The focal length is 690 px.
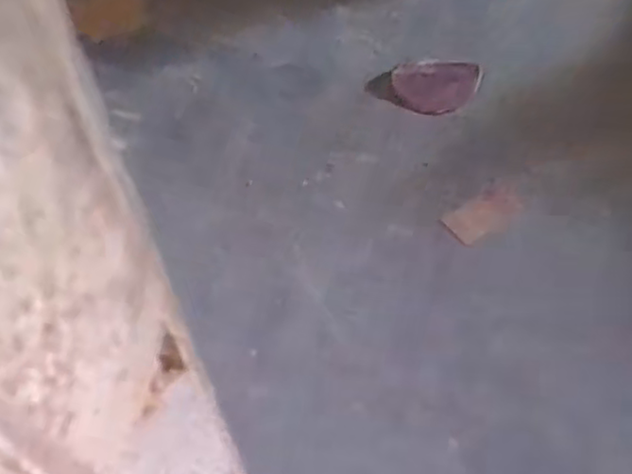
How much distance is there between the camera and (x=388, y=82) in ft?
2.67

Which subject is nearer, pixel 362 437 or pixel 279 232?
pixel 362 437

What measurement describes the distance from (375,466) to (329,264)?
196 mm

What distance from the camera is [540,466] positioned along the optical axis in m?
0.56

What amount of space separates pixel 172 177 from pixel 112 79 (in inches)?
7.37

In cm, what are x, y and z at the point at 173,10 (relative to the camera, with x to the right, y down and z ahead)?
(-18.7, -29.6, 90.4)

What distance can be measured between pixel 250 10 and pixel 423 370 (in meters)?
0.53

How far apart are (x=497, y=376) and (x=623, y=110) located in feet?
1.20

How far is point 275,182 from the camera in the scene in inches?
28.86

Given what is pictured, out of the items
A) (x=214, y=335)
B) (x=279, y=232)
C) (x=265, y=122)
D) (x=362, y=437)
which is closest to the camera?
(x=362, y=437)

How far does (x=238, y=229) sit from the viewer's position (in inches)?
27.12

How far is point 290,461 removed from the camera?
0.56 m

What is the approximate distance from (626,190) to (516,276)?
0.18m

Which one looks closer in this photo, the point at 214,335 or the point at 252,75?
the point at 214,335

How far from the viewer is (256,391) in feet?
1.96

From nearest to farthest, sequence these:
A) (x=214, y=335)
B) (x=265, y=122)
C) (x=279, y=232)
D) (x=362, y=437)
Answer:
(x=362, y=437)
(x=214, y=335)
(x=279, y=232)
(x=265, y=122)

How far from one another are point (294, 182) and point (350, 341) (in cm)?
19.7

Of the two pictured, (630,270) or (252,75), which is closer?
(630,270)

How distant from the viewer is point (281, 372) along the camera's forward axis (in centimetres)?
60.5

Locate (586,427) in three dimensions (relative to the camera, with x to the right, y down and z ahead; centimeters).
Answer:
(22.1, 15.6, 57.4)

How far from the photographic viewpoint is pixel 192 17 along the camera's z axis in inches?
35.26

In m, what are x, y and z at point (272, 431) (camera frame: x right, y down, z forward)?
(-0.036, 0.161, 0.575)

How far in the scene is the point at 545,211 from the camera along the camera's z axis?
0.70m
